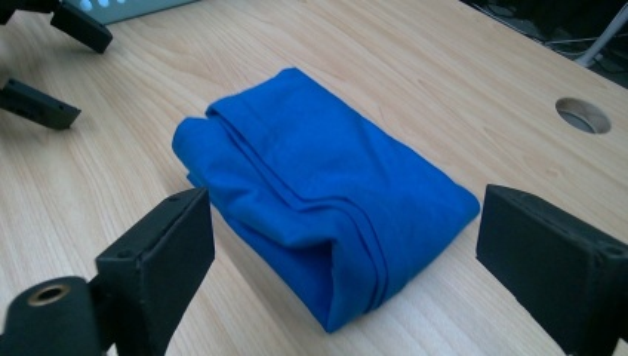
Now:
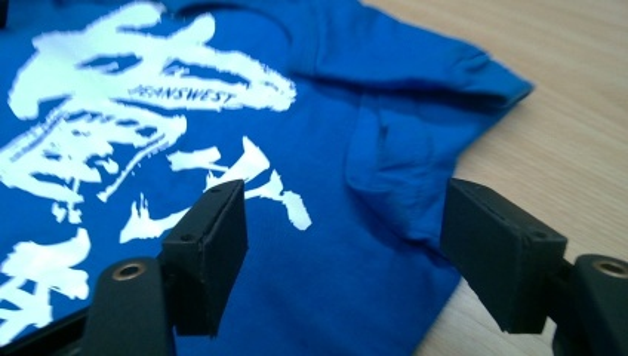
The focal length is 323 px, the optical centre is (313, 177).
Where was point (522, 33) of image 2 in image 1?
out of view
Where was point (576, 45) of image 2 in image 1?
out of view
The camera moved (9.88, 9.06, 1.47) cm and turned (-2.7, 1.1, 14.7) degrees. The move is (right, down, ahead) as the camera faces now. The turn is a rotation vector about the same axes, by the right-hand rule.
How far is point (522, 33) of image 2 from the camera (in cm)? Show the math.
In image 1: out of view, so can't triangulate
Depth ≈ 20.4 cm
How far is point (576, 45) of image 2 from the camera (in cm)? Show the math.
In image 1: out of view, so can't triangulate
Depth ≈ 19.8 cm
